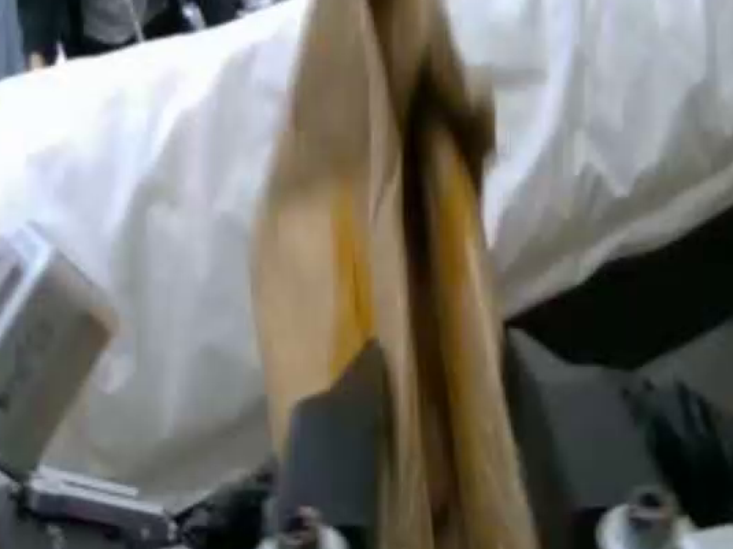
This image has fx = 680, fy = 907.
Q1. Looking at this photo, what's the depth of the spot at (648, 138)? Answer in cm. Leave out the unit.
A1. 60.4

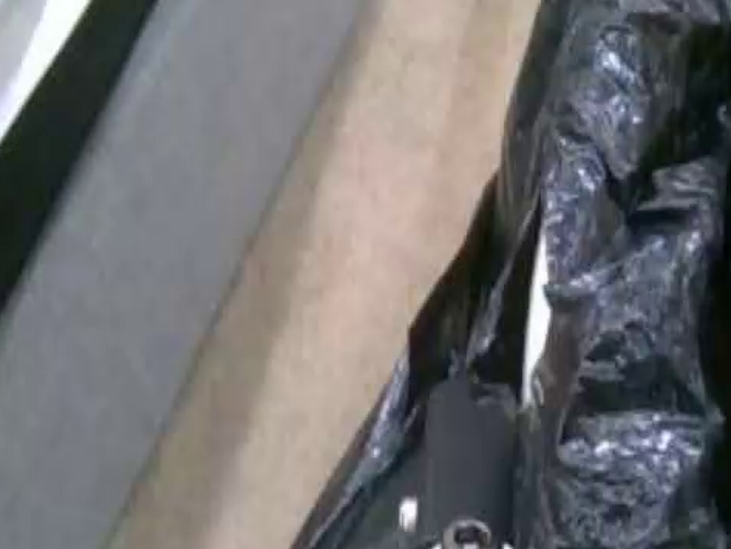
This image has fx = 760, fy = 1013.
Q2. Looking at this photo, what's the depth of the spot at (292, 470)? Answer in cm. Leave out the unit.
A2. 56.1

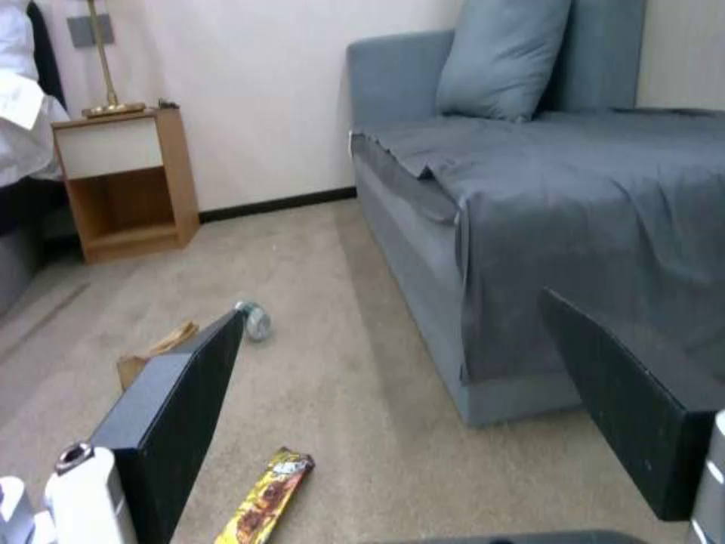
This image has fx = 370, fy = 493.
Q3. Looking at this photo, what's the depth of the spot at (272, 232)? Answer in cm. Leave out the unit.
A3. 164.7

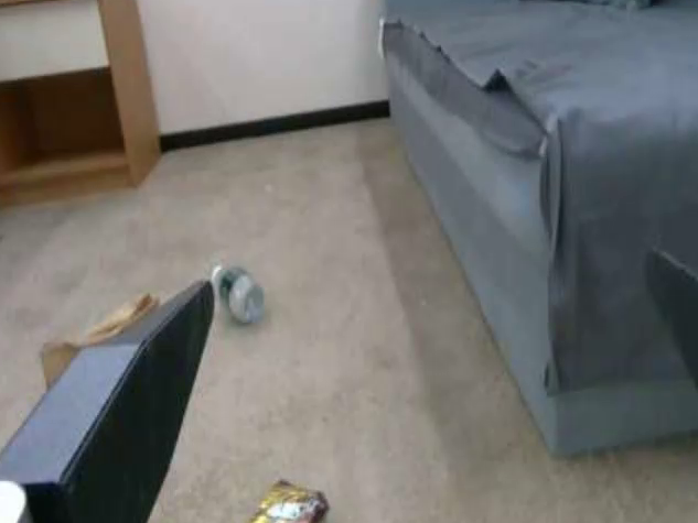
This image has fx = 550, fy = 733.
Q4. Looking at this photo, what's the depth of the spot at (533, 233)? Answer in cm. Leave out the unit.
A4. 51.6

